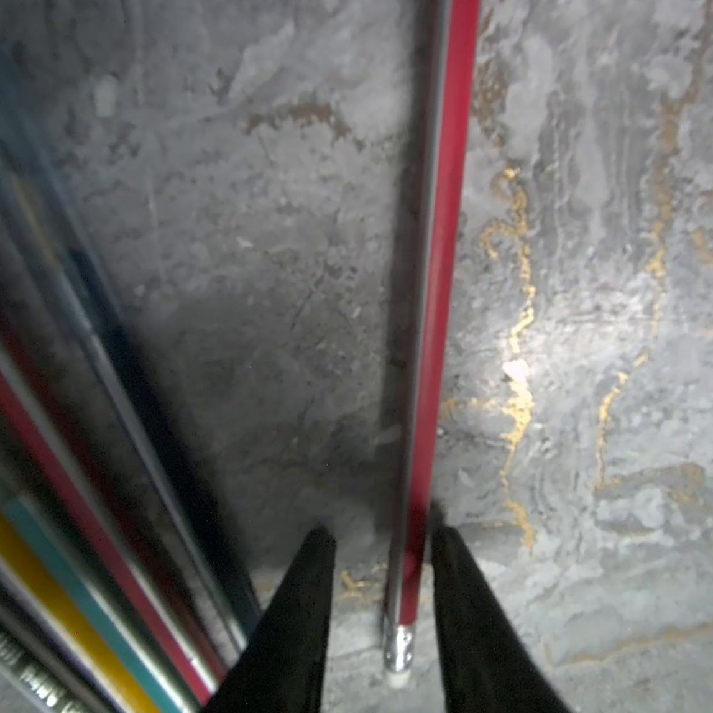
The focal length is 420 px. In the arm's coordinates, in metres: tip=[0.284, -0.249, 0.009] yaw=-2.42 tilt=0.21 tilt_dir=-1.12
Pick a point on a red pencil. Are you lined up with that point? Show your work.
Red pencil: at (435, 290)
Going straight down, the gripper lands at: (387, 555)
Offset right in the picture ≈ 0.008 m
Offset up in the picture ≈ 0.059 m
Picture right, in the arm's axes = (cos(yaw), sin(yaw)) = (cos(-2.42), sin(-2.42)) = (-0.751, -0.661)
Picture up, in the arm's axes = (-sin(yaw), cos(yaw)) = (0.661, -0.751)
Move = offset right * picture right + offset up * picture up = 0.008 * (-0.751, -0.661) + 0.059 * (0.661, -0.751) = (0.033, -0.050) m
Goal = tip + move = (0.284, -0.249) + (0.033, -0.050) = (0.317, -0.299) m
Length of the move = sqrt(0.033^2 + (-0.050)^2) = 0.060 m
Lined up (within 0.02 m)? 0.060 >= 0.02, so no
